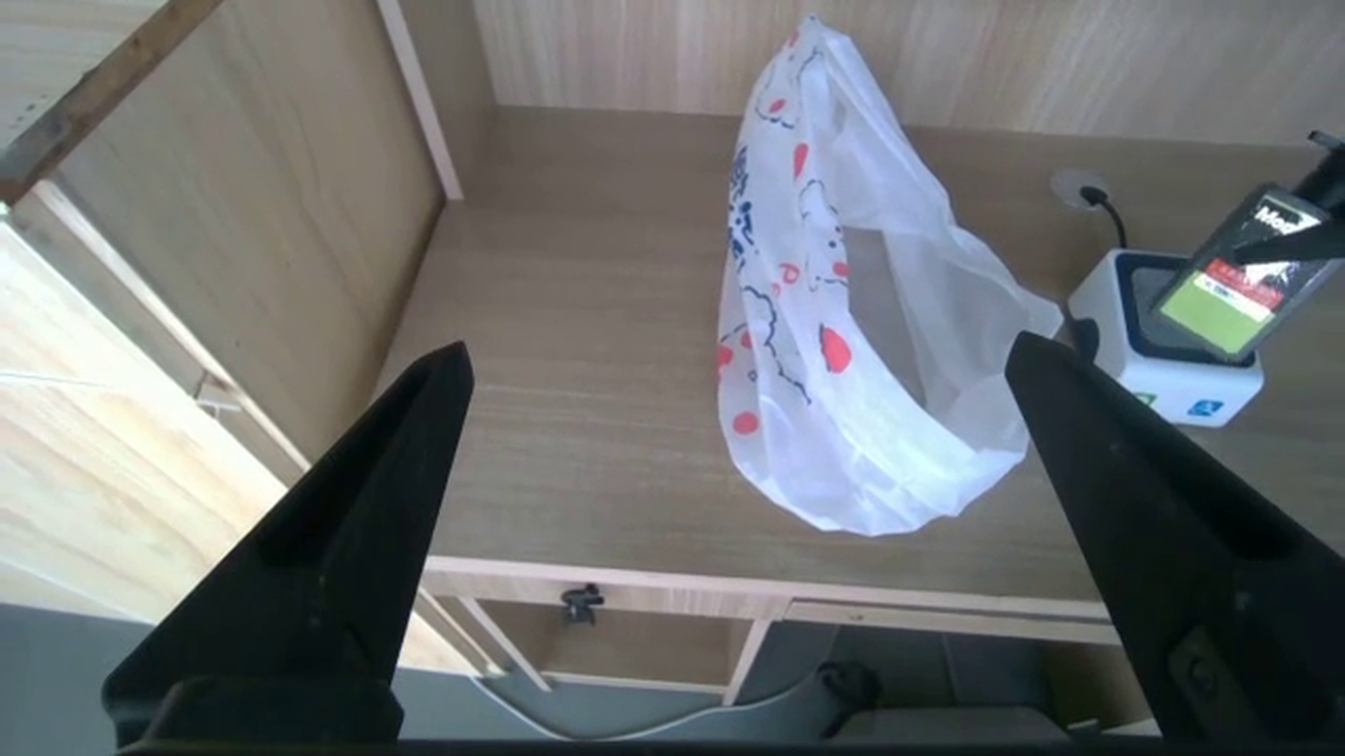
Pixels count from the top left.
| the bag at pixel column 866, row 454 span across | 10.6 inches |
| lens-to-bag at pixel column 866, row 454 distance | 15.8 inches |
